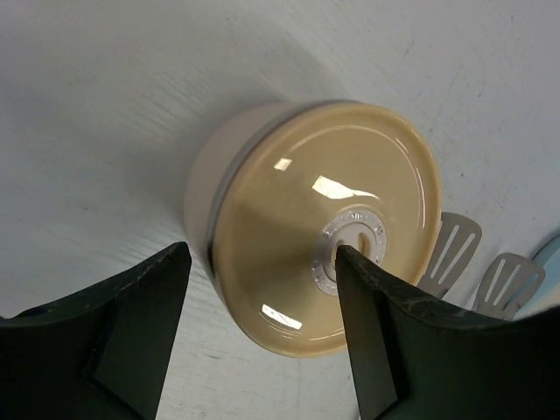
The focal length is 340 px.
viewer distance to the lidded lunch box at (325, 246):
147 millimetres
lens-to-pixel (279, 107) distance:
183 millimetres
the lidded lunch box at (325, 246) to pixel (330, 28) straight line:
132 millimetres
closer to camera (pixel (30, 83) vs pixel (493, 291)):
pixel (30, 83)
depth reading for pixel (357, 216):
151 millimetres
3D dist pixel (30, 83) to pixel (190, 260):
102 millimetres
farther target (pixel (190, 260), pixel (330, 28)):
pixel (330, 28)
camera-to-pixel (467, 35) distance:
245 millimetres
